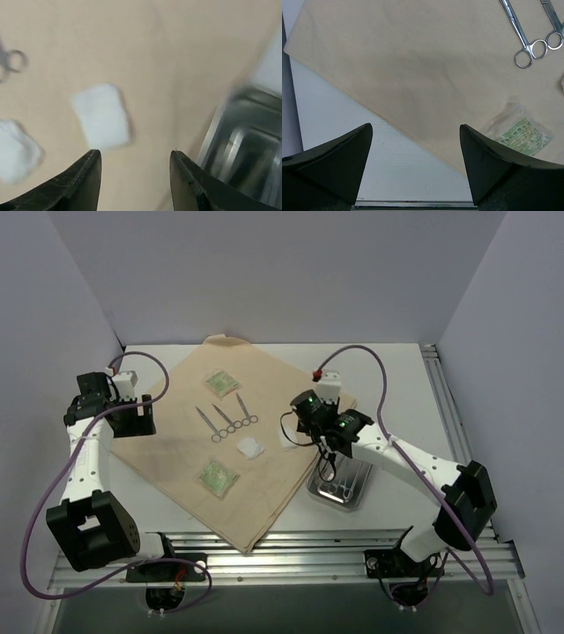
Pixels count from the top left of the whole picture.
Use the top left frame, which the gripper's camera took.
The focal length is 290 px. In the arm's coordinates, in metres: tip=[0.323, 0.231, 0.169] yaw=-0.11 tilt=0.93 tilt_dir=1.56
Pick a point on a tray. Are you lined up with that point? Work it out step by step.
Tray: pixel (281, 153)
Going straight down, the gripper lands at: (151, 142)
Error right in the picture ≈ 0.139 m
Error up in the picture ≈ -0.013 m
Picture right, in the arm's axes = (cos(yaw), sin(yaw)) = (cos(-0.11), sin(-0.11)) = (0.994, -0.110)
Picture up, in the arm's axes = (-sin(yaw), cos(yaw)) = (0.110, 0.994)
Move = error right · picture right + error up · picture up = 0.139 · (0.994, -0.110) + (-0.013) · (0.110, 0.994) = (0.137, -0.028) m
New position = tip + move = (0.323, 0.231) + (0.137, -0.028) = (0.460, 0.203) m
Length of the move = √(0.137² + (-0.028)²) = 0.140 m
Lined up (within 0.02 m)? 0.140 ≥ 0.02, so no
